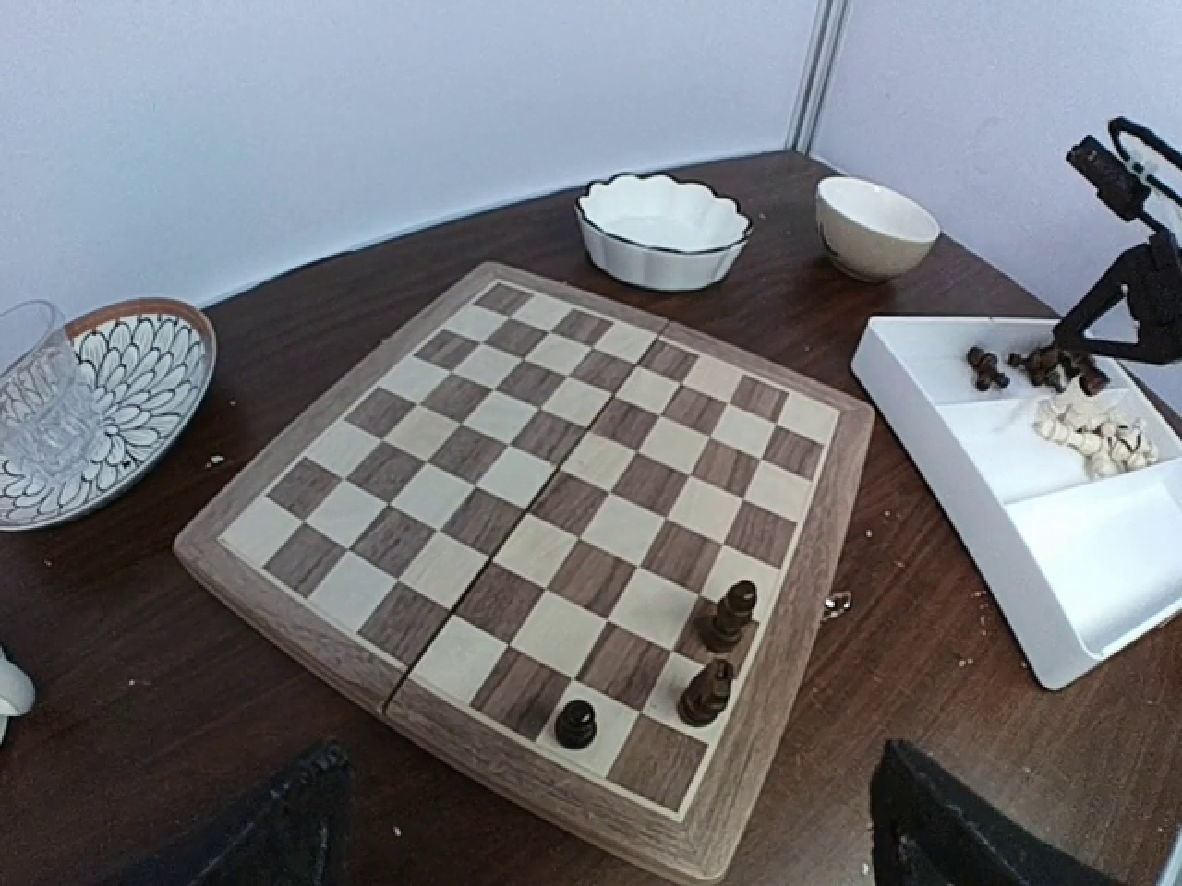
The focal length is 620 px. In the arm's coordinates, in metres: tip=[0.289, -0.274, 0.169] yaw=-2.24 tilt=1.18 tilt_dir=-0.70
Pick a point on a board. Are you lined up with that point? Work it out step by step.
Board: pixel (499, 530)
Going straight down, the gripper lands at: (580, 870)
Offset right in the image ~ -0.042 m
Offset up in the image ~ 0.142 m
Image right, in the arm's axes = (cos(yaw), sin(yaw)) = (cos(-2.24), sin(-2.24)) = (-0.620, -0.784)
Image up, in the arm's axes = (-sin(yaw), cos(yaw)) = (0.784, -0.620)
Move = offset right * image right + offset up * image up = -0.042 * (-0.620, -0.784) + 0.142 * (0.784, -0.620) = (0.137, -0.055) m
Goal = tip + move = (0.289, -0.274) + (0.137, -0.055) = (0.426, -0.329) m
Distance to move = sqrt(0.137**2 + (-0.055)**2) = 0.148 m
Lined up (within 0.02 m)? 0.148 >= 0.02, so no
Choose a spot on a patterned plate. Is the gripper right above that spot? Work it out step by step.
Patterned plate: pixel (144, 349)
Going straight down, the gripper lands at: (580, 870)
Offset right in the image ~ -0.328 m
Offset up in the image ~ 0.274 m
Image right, in the arm's axes = (cos(yaw), sin(yaw)) = (cos(-2.24), sin(-2.24)) = (-0.620, -0.784)
Image up, in the arm's axes = (-sin(yaw), cos(yaw)) = (0.784, -0.620)
Move = offset right * image right + offset up * image up = -0.328 * (-0.620, -0.784) + 0.274 * (0.784, -0.620) = (0.418, 0.087) m
Goal = tip + move = (0.289, -0.274) + (0.418, 0.087) = (0.707, -0.187) m
Distance to move = sqrt(0.418**2 + 0.087**2) = 0.427 m
Lined up (within 0.02 m)? 0.427 >= 0.02, so no
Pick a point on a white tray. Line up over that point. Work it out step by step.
White tray: pixel (1077, 554)
Going straight down, the gripper lands at: (580, 870)
Offset right in the image ~ 0.317 m
Offset up in the image ~ 0.157 m
Image right, in the arm's axes = (cos(yaw), sin(yaw)) = (cos(-2.24), sin(-2.24)) = (-0.620, -0.784)
Image up, in the arm's axes = (-sin(yaw), cos(yaw)) = (0.784, -0.620)
Move = offset right * image right + offset up * image up = 0.317 * (-0.620, -0.784) + 0.157 * (0.784, -0.620) = (-0.073, -0.346) m
Goal = tip + move = (0.289, -0.274) + (-0.073, -0.346) = (0.216, -0.620) m
Distance to move = sqrt((-0.073)**2 + (-0.346)**2) = 0.354 m
Lined up to begin with (within 0.02 m)? 0.354 >= 0.02, so no
